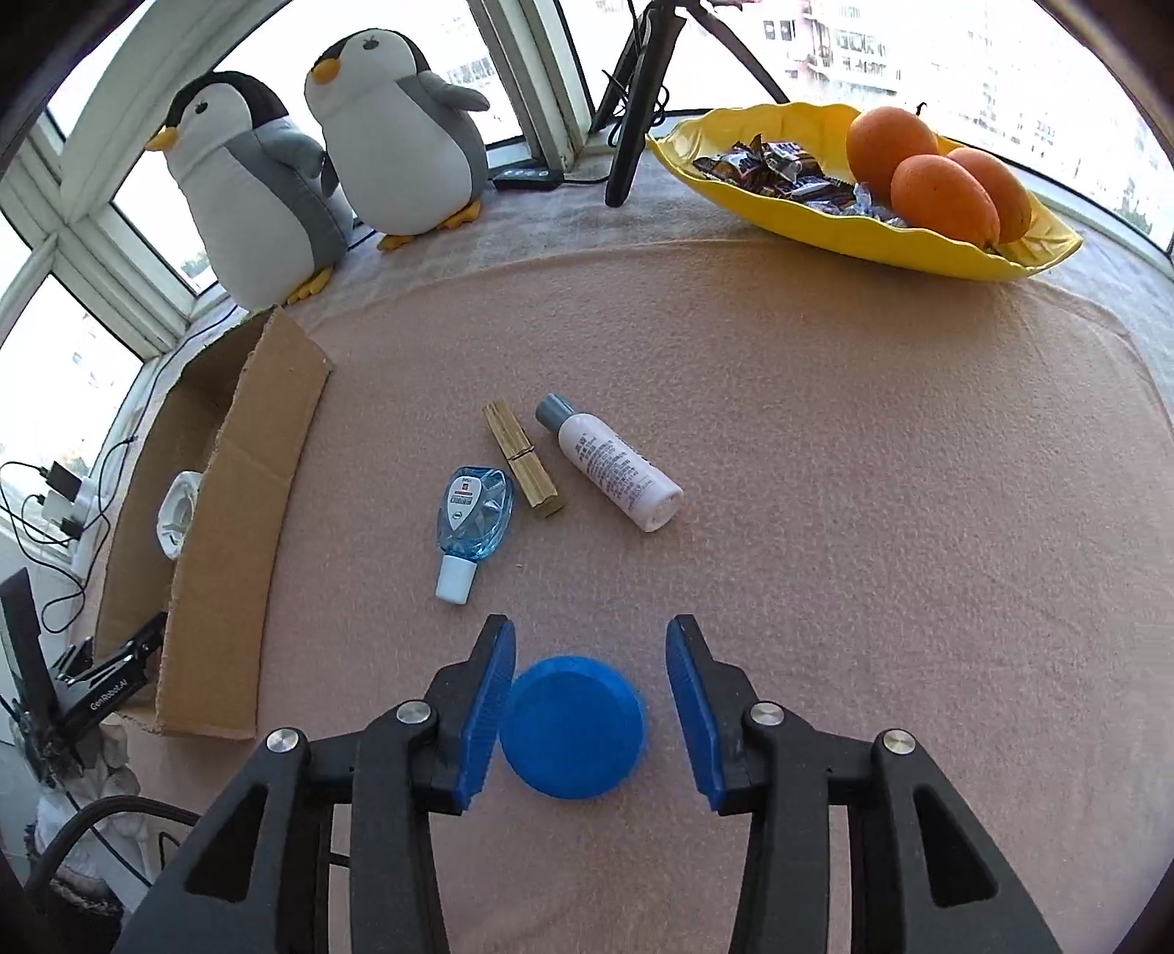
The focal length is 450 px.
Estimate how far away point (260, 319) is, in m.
0.223
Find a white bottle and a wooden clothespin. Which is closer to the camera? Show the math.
White bottle: at (613, 464), depth ≈ 16.0 cm
Wooden clothespin: at (523, 459), depth ≈ 18.0 cm
Depths: 16.0 < 18.0
Closer to the camera: white bottle
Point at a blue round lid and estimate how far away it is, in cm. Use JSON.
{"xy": [574, 725], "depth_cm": 13.1}
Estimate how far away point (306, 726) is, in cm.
16.7
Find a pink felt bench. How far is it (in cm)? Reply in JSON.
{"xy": [844, 456], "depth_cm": 15.9}
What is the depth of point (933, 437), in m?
0.151
